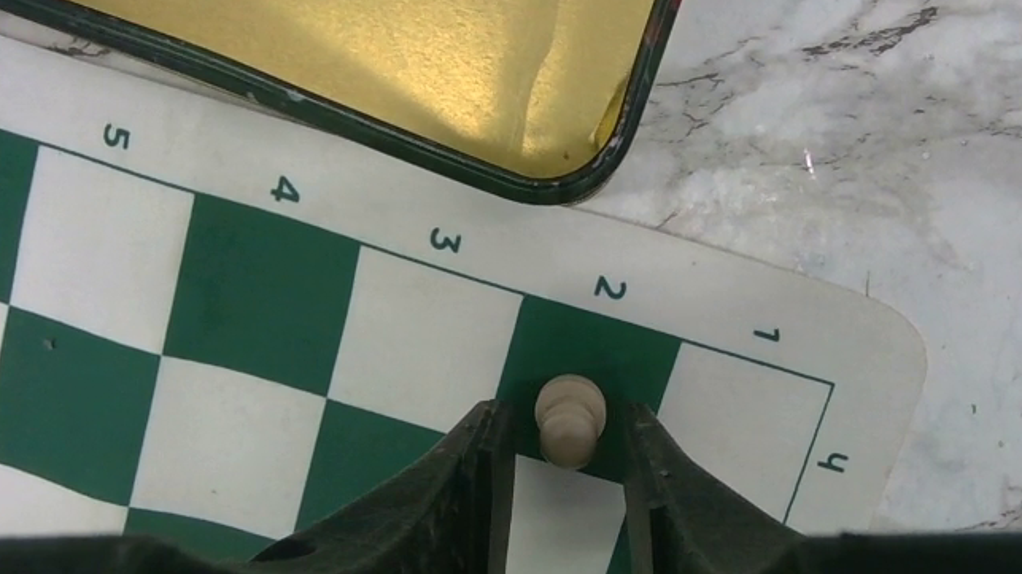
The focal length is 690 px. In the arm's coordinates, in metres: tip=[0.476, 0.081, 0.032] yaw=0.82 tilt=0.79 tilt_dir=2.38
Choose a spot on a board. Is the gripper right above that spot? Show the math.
Board: pixel (228, 302)
Where the gripper would land: (566, 417)
Offset right in the image ~ -0.076 m
Offset up in the image ~ 0.025 m
Image right, in the arm's axes = (cos(yaw), sin(yaw)) = (cos(0.82), sin(0.82)) = (0.682, 0.731)
Image up, in the arm's axes = (-sin(yaw), cos(yaw)) = (-0.731, 0.682)
Move = offset right * image right + offset up * image up = -0.076 * (0.682, 0.731) + 0.025 * (-0.731, 0.682) = (-0.070, -0.039) m
Target = tip + move = (0.476, 0.081) + (-0.070, -0.039) = (0.406, 0.042) m
Length of the move = sqrt((-0.070)**2 + (-0.039)**2) = 0.080 m
Lined up (within 0.02 m)? 0.080 >= 0.02, so no
